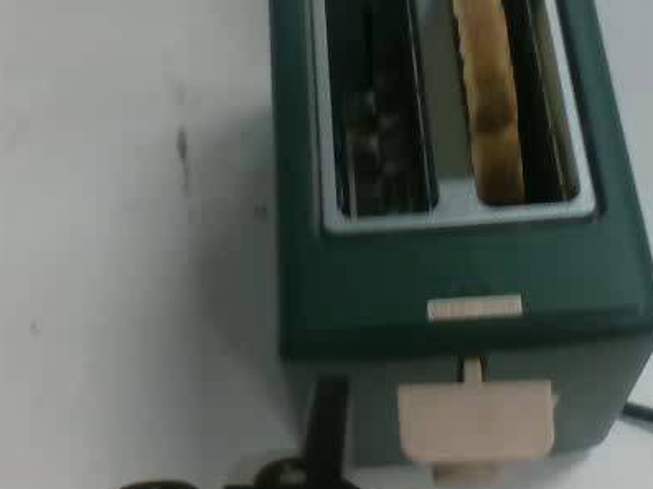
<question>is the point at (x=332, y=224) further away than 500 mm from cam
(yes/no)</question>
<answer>No.</answer>
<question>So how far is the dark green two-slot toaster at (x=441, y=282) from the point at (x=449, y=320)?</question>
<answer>13 mm.</answer>
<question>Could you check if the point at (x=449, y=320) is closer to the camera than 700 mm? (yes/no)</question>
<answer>Yes.</answer>
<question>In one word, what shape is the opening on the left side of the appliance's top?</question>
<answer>Rectangular</answer>
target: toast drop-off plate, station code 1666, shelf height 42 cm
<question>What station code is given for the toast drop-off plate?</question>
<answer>The station code given for the toast drop-off plate is 1666.</answer>
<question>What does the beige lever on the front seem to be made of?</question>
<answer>The beige lever seems to be made of plastic.</answer>
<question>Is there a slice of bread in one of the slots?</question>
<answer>Yes, a slice of bread is sitting in the slot on the right.</answer>
